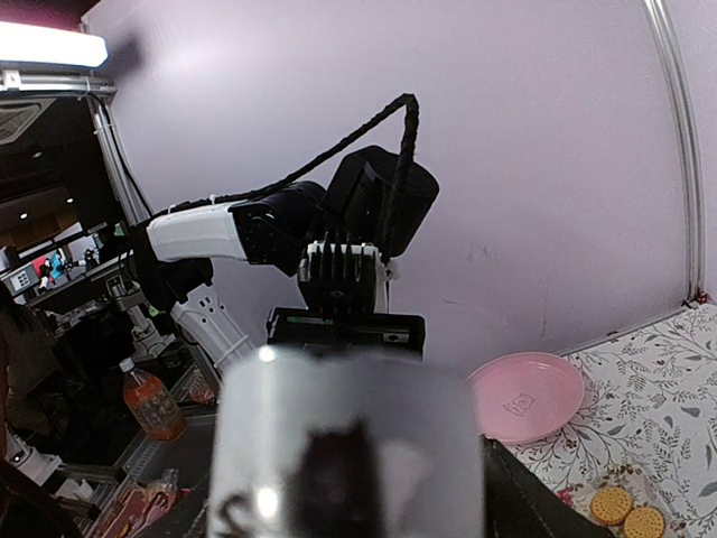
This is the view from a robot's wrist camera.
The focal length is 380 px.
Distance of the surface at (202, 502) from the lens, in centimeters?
6.4 cm
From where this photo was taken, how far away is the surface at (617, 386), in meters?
0.468 m
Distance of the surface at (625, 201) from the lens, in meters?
0.555 m
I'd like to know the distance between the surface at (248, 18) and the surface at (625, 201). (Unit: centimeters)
72.1 cm
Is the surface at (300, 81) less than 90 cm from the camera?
yep
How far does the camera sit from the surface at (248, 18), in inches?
20.8 in
